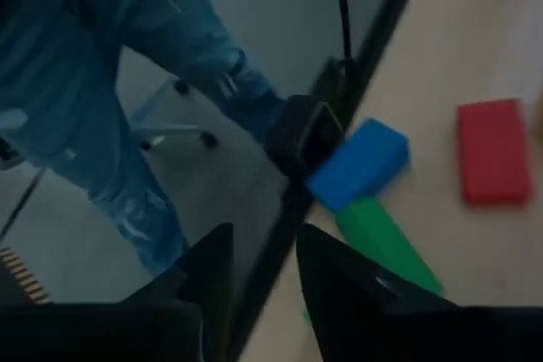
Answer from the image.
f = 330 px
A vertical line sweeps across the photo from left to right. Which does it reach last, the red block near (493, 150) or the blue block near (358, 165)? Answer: the red block
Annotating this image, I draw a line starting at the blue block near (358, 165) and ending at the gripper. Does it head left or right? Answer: left
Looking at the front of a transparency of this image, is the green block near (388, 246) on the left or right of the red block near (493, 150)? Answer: left
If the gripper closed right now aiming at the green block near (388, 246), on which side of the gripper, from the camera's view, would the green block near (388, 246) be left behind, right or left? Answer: right
